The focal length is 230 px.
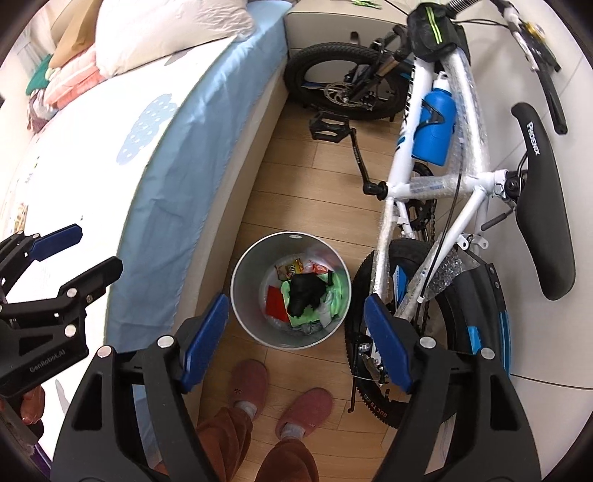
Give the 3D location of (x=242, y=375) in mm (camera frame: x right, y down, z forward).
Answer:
(-159, 404, 576)

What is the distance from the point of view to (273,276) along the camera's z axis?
2.111 feet

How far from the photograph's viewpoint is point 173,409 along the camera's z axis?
44 millimetres

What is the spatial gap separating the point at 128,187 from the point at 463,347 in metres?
0.503

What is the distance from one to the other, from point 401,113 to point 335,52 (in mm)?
511

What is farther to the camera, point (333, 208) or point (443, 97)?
point (333, 208)

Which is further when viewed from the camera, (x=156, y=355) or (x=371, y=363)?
(x=371, y=363)

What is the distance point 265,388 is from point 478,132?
784 millimetres

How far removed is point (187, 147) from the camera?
1.016ft

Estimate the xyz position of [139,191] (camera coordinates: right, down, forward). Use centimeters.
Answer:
(-20.4, -6.1, 24.3)

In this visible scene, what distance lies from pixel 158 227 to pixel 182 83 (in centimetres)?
25.9

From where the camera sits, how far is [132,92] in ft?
1.102

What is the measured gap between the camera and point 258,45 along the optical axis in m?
0.401

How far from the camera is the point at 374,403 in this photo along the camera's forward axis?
1.377 feet

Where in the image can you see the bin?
[255, 267]

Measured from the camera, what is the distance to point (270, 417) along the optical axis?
1.829ft

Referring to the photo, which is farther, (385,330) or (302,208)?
(302,208)

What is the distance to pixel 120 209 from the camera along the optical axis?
0.233m
